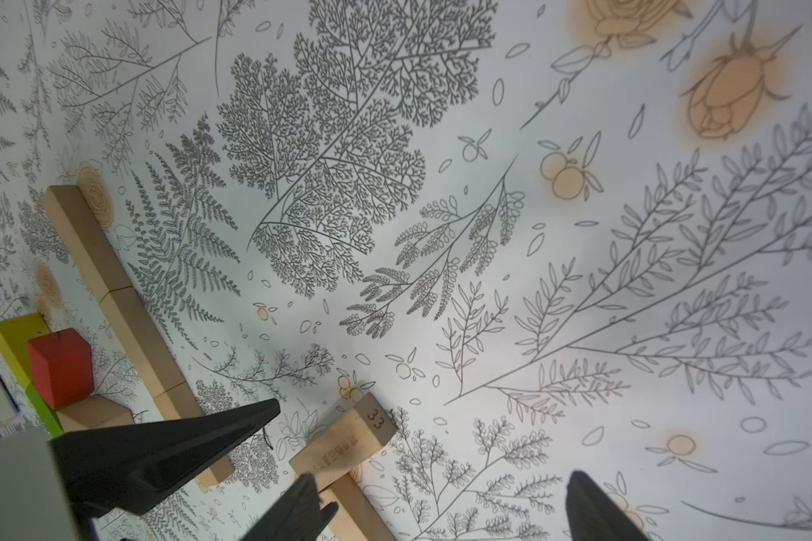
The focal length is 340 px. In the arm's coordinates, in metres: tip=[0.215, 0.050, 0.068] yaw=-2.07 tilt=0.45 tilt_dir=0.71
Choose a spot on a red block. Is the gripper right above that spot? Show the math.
Red block: at (58, 351)
Spot straight below the gripper: (497, 380)
Offset right in the image: about -0.383 m
Offset up in the image: about -0.055 m (measured in the arm's xy plane; from this camera angle, the point appears above the landing spot)
Image right, in the arm's axes = (cos(yaw), sin(yaw)) = (cos(-2.07), sin(-2.07)) = (-0.479, -0.878)
Image up, in the arm's axes = (-sin(yaw), cos(yaw)) = (0.878, -0.479)
Move = offset right * image right + offset up * image up = -0.383 * (-0.479, -0.878) + (-0.055) * (0.878, -0.479) = (0.135, 0.363) m
Target = tip + move = (0.215, 0.050) + (0.135, 0.363) = (0.350, 0.413) m
Distance to move = sqrt(0.135^2 + 0.363^2) = 0.387 m
Lined up (within 0.02 m)? 0.387 >= 0.02, so no
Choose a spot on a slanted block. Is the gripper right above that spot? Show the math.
Slanted block: at (95, 412)
Spot straight below the gripper: (497, 380)
Offset right in the image: about -0.363 m
Offset up in the image: about -0.110 m
Image right, in the arm's axes = (cos(yaw), sin(yaw)) = (cos(-2.07), sin(-2.07)) = (-0.479, -0.878)
Image up, in the arm's axes = (-sin(yaw), cos(yaw)) = (0.878, -0.479)
Move = offset right * image right + offset up * image up = -0.363 * (-0.479, -0.878) + (-0.110) * (0.878, -0.479) = (0.077, 0.371) m
Target = tip + move = (0.215, 0.050) + (0.077, 0.371) = (0.292, 0.421) m
Distance to move = sqrt(0.077^2 + 0.371^2) = 0.379 m
Lined up (within 0.02 m)? 0.379 >= 0.02, so no
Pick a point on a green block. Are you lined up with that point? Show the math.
Green block: at (48, 416)
Spot straight below the gripper: (497, 380)
Offset right in the image: about -0.421 m
Offset up in the image: about -0.122 m
Image right, in the arm's axes = (cos(yaw), sin(yaw)) = (cos(-2.07), sin(-2.07)) = (-0.479, -0.878)
Image up, in the arm's axes = (-sin(yaw), cos(yaw)) = (0.878, -0.479)
Move = offset right * image right + offset up * image up = -0.421 * (-0.479, -0.878) + (-0.122) * (0.878, -0.479) = (0.095, 0.428) m
Target = tip + move = (0.215, 0.050) + (0.095, 0.428) = (0.310, 0.478) m
Distance to move = sqrt(0.095^2 + 0.428^2) = 0.438 m
Lined up (within 0.02 m)? 0.438 >= 0.02, so no
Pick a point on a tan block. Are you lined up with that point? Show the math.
Tan block: at (105, 277)
Spot straight below the gripper: (497, 380)
Offset right in the image: about -0.278 m
Offset up in the image: about 0.017 m
Image right, in the arm's axes = (cos(yaw), sin(yaw)) = (cos(-2.07), sin(-2.07)) = (-0.479, -0.878)
Image up, in the arm's axes = (-sin(yaw), cos(yaw)) = (0.878, -0.479)
Move = offset right * image right + offset up * image up = -0.278 * (-0.479, -0.878) + 0.017 * (0.878, -0.479) = (0.148, 0.236) m
Target = tip + move = (0.215, 0.050) + (0.148, 0.236) = (0.363, 0.286) m
Distance to move = sqrt(0.148^2 + 0.236^2) = 0.279 m
Lined up (within 0.02 m)? 0.279 >= 0.02, so no
